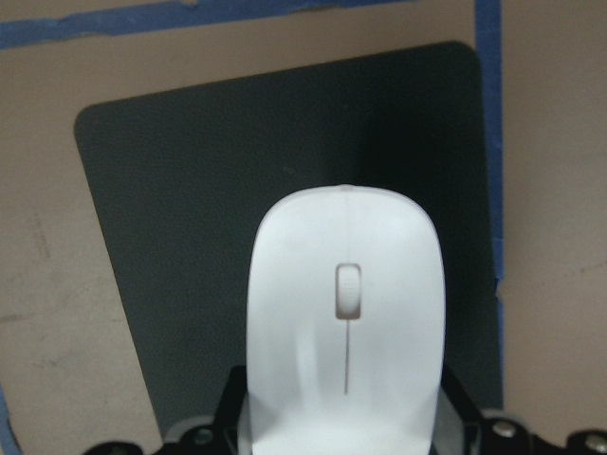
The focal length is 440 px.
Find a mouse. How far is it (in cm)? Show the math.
Location: (346, 300)
Endpoints: (246, 317), (444, 326)
Apparent size = sqrt((444 - 246)**2 + (326 - 317)**2) = 198 px
Actual size ~ 5.9 cm
Depth = focal length * actual size / apparent size = 440 * 5.9 / 198 = 13.1 cm
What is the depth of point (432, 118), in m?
0.175
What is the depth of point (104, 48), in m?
0.173
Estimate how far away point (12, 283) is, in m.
0.198
